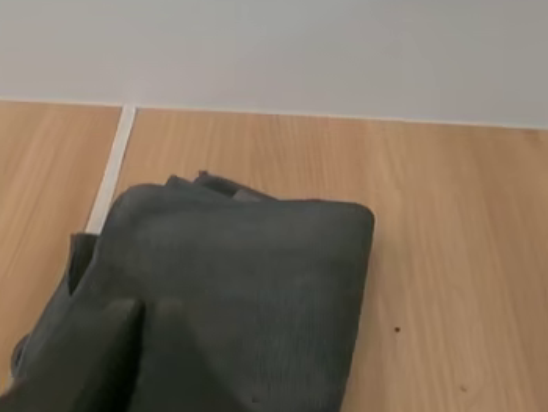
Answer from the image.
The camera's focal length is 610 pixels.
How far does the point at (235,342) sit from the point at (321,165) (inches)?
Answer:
In the real scene, the point at (321,165) and the point at (235,342) are separated by 7.2 in, point to point.
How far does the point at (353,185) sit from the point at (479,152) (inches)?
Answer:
In the real scene, the point at (479,152) and the point at (353,185) are separated by 4.3 in, point to point.
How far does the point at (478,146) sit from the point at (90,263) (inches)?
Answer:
In the real scene, the point at (90,263) and the point at (478,146) are separated by 12.5 in, point to point.
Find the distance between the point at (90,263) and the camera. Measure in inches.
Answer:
Measured from the camera, the point at (90,263) is 14.3 in away.
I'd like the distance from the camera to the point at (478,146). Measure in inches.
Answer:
In camera coordinates, the point at (478,146) has a depth of 19.7 in.
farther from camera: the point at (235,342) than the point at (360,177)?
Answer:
No.
